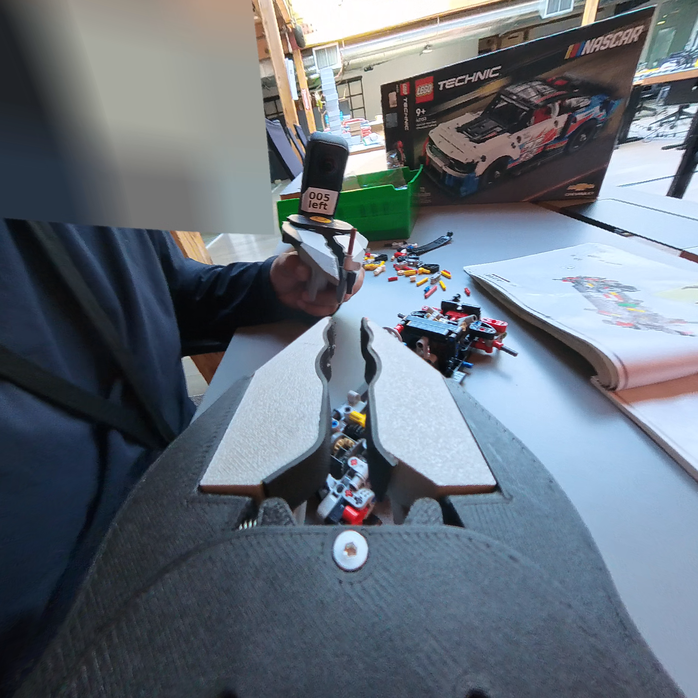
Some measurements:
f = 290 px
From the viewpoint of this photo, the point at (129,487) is 9.4 in away.
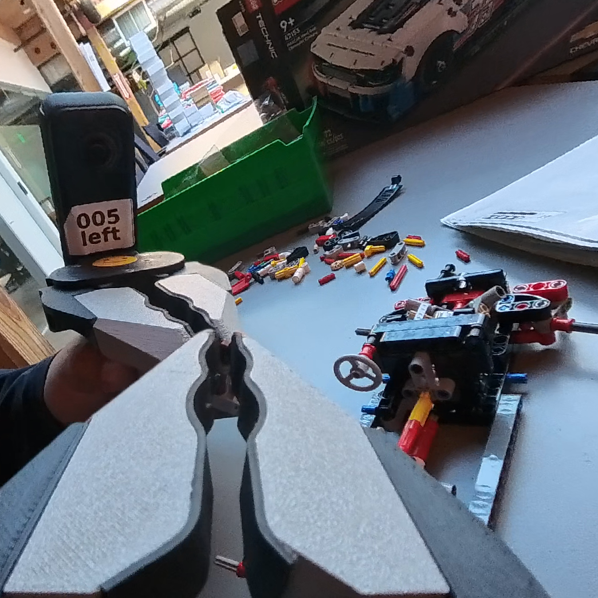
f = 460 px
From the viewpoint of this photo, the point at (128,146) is 9.8 in away.
